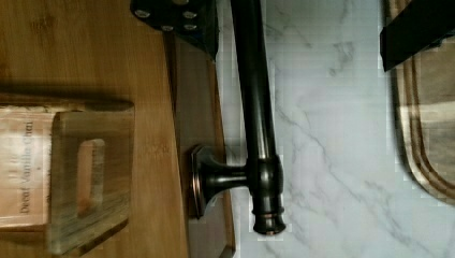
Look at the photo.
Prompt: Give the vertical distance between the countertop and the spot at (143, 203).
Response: 0.130 metres

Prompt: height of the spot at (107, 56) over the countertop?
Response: 0.131 metres

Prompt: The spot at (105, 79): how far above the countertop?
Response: 0.131 metres

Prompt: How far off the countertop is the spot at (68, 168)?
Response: 0.186 metres

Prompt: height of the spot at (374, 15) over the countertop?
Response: 0.000 metres

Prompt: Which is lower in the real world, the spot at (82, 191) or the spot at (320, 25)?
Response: The spot at (320, 25)

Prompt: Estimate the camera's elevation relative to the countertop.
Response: 0.320 metres

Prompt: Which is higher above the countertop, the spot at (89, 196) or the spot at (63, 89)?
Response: The spot at (89, 196)

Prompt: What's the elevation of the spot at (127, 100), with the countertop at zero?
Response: 0.131 metres

